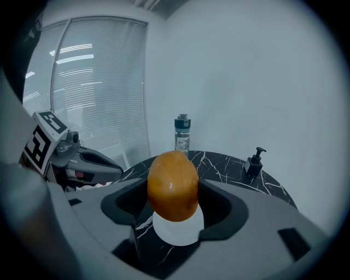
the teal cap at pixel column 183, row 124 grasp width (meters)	0.06
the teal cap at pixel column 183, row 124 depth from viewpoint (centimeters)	32
